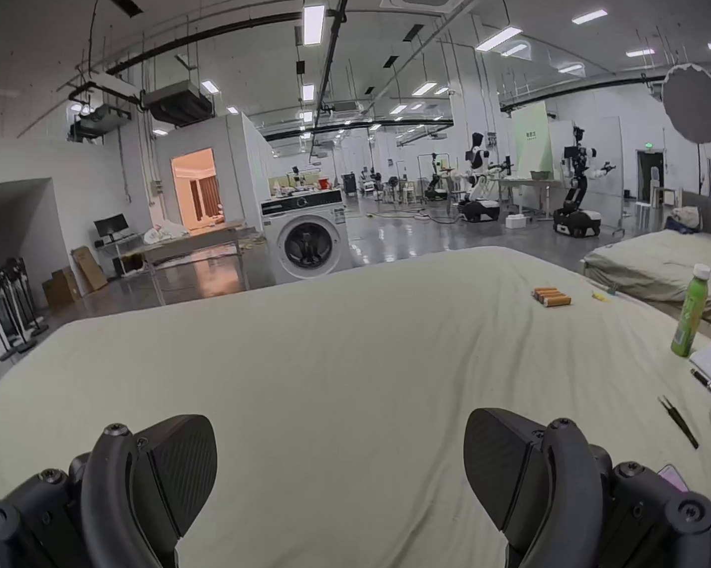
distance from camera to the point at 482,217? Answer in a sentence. The z-distance from the camera to the point at 482,217 is 452 cm.
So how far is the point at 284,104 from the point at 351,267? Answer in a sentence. Going straight from the point at 284,104 to the point at 351,267 covers 807 cm.
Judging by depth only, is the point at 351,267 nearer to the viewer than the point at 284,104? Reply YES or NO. YES
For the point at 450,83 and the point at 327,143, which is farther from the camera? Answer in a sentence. Comparing the point at 450,83 with the point at 327,143, the object at greater depth is the point at 327,143.
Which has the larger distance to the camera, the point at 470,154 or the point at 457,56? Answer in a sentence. Comparing the point at 470,154 with the point at 457,56, the object at greater depth is the point at 457,56.
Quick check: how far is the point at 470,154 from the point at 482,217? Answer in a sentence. A straight line from the point at 470,154 to the point at 482,217 would be 112 cm long.
